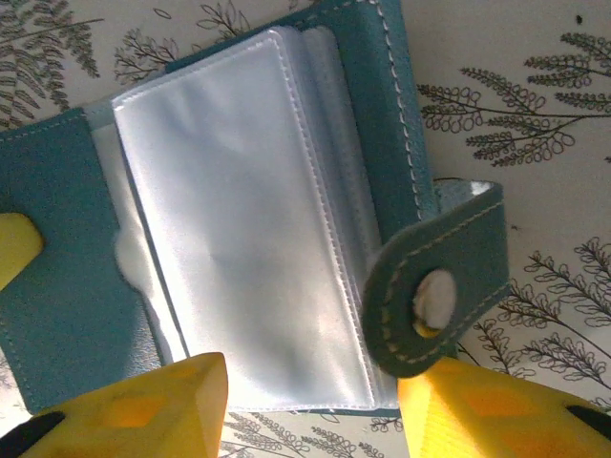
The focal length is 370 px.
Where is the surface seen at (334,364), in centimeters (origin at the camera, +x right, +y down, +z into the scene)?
(0.7, 3.5, 9.6)

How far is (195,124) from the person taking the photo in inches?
3.51

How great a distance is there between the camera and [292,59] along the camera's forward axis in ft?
0.252

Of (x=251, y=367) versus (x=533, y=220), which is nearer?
(x=533, y=220)

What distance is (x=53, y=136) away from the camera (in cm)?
12.5

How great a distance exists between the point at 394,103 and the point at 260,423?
113mm

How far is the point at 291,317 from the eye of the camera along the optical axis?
0.317ft

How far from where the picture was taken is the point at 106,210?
0.408 ft

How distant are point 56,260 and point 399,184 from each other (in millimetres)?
124

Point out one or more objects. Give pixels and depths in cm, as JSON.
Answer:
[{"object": "card holder", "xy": [58, 314], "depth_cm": 13.9}]

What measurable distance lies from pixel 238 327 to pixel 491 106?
0.084m

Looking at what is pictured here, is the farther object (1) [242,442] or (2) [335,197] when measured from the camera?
(1) [242,442]

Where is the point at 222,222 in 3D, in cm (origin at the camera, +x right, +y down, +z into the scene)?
(-2.2, -0.1, 9.5)

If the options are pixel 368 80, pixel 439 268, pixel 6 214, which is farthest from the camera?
pixel 6 214

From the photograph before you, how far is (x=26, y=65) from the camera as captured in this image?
122 millimetres

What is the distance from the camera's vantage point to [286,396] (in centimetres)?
10.4

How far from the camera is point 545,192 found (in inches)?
3.20

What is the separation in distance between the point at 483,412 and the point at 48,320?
0.495 ft
